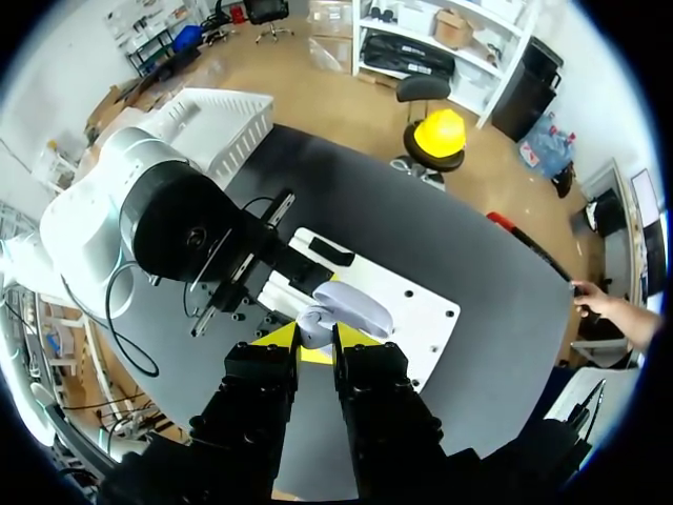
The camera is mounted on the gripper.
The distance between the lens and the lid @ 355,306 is 122 mm.
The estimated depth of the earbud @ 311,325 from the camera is 109 mm.
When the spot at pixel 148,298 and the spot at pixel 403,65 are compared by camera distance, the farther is the spot at pixel 403,65.
